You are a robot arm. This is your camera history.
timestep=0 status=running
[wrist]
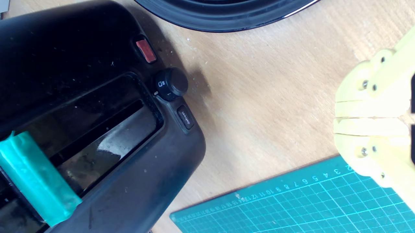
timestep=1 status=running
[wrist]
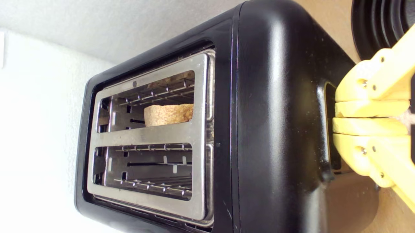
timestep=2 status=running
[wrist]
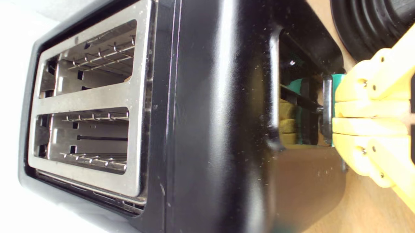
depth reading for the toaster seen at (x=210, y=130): 14.8 centimetres.
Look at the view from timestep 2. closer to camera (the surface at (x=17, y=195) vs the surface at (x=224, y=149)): The surface at (x=224, y=149).
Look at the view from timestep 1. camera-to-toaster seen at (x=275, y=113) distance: 18.9 centimetres.
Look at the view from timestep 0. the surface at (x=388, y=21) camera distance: 19.5 centimetres.
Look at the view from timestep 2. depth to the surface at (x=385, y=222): 29.8 centimetres.
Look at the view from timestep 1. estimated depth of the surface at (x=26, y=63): 49.8 centimetres.
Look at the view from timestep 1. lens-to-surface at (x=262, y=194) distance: 18.9 centimetres.
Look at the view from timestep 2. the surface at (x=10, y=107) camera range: 45.3 centimetres.
